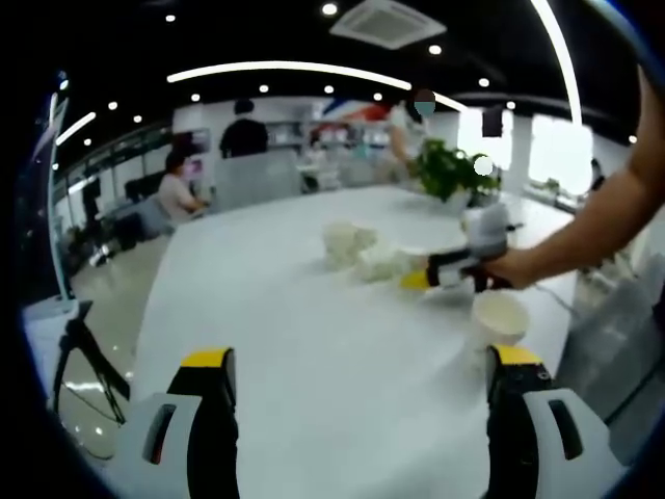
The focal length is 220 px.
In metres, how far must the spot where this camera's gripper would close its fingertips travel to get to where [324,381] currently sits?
0.151

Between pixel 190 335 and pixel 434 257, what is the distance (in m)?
0.424

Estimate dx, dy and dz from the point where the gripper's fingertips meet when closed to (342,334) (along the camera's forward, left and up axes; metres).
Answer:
(0.180, 0.016, -0.062)

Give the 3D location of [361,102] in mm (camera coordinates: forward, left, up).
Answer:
(5008, -159, 4191)

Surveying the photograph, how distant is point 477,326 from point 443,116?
6.765m

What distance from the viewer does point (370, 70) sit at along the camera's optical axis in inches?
134.84

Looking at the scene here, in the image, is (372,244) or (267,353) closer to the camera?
(267,353)

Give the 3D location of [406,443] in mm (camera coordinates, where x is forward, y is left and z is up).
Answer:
(159, -52, -188)

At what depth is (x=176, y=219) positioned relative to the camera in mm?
1570

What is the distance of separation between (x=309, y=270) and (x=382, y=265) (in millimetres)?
159

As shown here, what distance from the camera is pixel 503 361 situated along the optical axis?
0.081 metres

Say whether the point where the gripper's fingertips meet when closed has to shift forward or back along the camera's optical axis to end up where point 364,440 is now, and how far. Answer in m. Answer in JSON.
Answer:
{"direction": "forward", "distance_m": 0.041}

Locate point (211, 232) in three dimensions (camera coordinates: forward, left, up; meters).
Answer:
(0.688, 0.528, 0.087)

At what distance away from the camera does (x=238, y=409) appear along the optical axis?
183mm

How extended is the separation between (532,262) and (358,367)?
11.57 inches

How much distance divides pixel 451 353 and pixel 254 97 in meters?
5.519

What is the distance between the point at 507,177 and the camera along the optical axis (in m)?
4.203

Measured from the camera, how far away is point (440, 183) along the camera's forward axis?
2.577 ft

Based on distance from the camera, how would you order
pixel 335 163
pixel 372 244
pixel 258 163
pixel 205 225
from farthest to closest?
pixel 335 163
pixel 258 163
pixel 205 225
pixel 372 244

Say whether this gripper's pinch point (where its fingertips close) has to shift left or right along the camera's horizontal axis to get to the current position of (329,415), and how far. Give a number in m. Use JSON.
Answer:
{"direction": "left", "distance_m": 0.025}

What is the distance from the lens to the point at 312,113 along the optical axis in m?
4.528

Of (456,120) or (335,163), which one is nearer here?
(335,163)

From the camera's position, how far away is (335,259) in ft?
1.491

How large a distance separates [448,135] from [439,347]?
652.1cm

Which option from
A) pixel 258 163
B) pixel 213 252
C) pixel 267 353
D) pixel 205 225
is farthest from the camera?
pixel 258 163

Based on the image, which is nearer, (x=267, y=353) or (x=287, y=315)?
(x=267, y=353)

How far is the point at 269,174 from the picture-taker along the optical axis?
1038 mm
